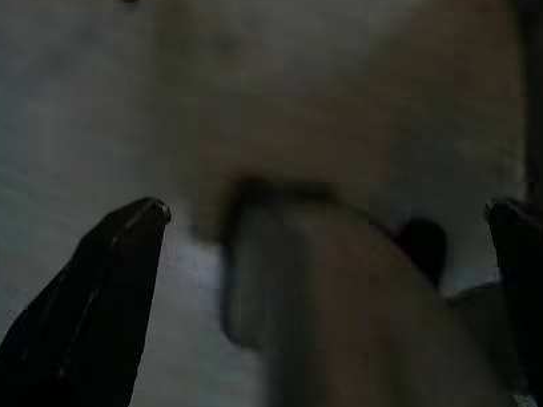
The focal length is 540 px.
### From where this photo was taken, how far away is pixel (35, 56)? Give it in cm.
59.5 cm

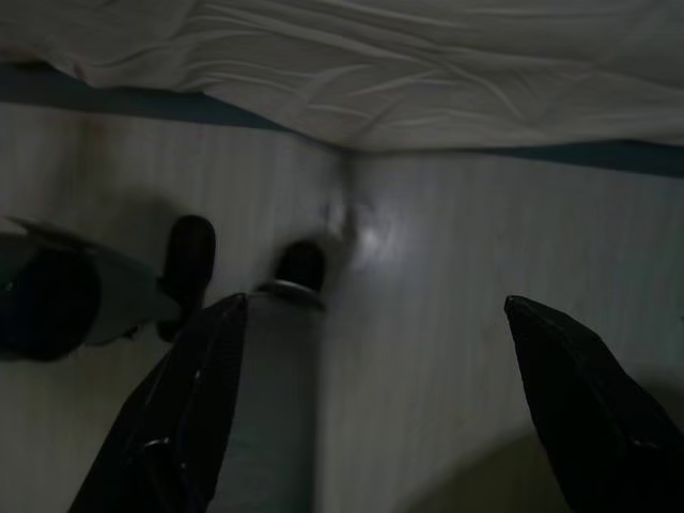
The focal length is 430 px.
### From where this photo was taken, how far away is pixel (228, 222)? Give it in cm.
64.0 cm

